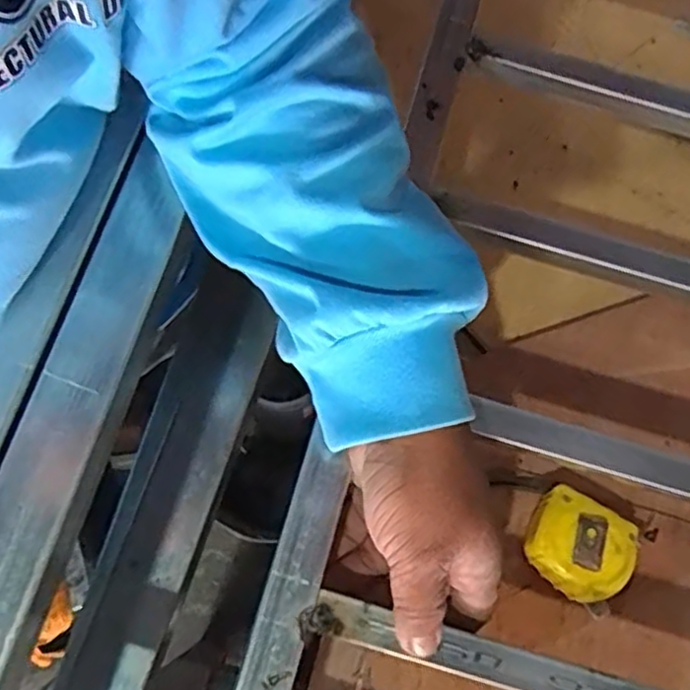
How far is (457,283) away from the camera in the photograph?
315mm

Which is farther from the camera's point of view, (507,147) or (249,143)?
(507,147)

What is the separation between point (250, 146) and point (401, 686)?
333 millimetres

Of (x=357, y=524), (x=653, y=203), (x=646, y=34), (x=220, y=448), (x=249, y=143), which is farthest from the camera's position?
(x=646, y=34)

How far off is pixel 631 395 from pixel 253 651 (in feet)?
1.077

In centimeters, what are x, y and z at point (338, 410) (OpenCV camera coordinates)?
(-0.3, 3.2, 32.9)

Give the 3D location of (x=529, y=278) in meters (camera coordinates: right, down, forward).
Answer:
(0.141, -0.051, 0.518)

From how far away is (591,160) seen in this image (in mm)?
565

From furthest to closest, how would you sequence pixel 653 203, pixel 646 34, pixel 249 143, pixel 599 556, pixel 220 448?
pixel 646 34, pixel 653 203, pixel 220 448, pixel 599 556, pixel 249 143

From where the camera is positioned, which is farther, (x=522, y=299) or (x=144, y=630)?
(x=522, y=299)

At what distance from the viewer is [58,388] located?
13.39 inches

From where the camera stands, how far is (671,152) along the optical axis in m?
0.576

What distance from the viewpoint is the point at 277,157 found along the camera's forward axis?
31.6 cm

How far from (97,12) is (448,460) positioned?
0.751 ft

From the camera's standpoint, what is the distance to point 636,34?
2.060 feet

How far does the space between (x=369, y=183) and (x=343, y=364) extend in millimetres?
86

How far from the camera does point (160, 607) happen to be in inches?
17.98

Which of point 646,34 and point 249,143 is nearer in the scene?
point 249,143

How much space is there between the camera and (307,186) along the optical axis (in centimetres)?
31.4

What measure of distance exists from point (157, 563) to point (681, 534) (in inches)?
13.98

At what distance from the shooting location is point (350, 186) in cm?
31.6

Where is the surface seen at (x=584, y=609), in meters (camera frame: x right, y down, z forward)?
(0.155, 0.171, 0.440)

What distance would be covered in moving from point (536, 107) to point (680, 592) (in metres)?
0.386
